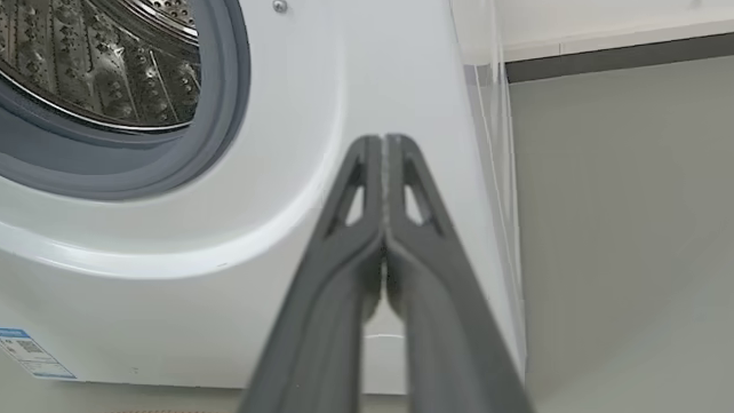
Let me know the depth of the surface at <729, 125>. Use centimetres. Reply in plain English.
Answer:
Measured from the camera, the surface at <729, 125> is 77.1 cm away.
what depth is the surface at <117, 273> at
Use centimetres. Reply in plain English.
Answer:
Relative to the camera, the surface at <117, 273> sits at a depth of 53.8 cm.
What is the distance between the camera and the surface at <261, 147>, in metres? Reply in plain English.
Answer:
From the viewpoint of this photo, the surface at <261, 147> is 0.416 m away.
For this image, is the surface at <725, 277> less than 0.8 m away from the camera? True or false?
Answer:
true
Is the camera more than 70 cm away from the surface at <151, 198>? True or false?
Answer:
false
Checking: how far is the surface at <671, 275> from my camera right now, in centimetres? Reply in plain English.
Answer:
From where the picture was taken, the surface at <671, 275> is about 64.6 cm away.
